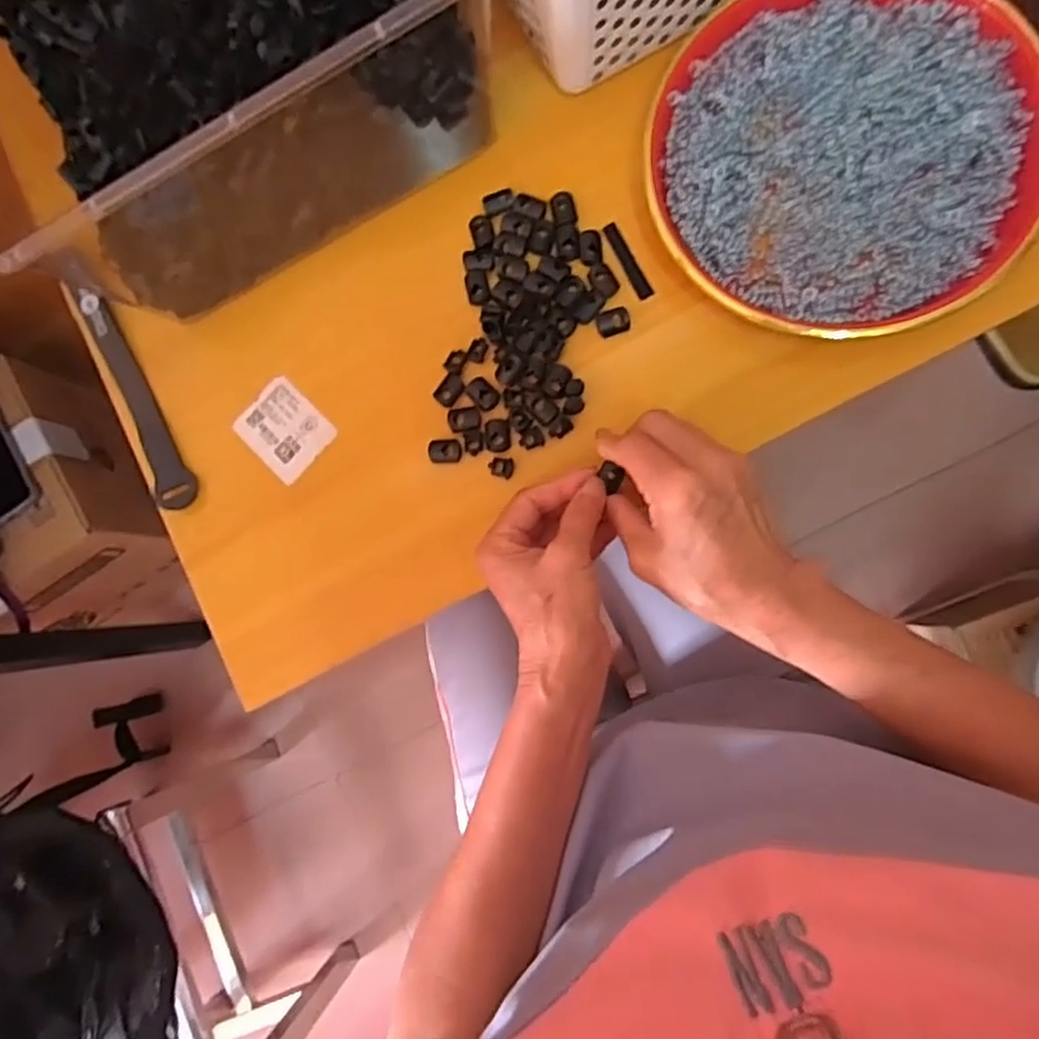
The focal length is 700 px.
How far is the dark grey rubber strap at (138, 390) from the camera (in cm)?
47.1
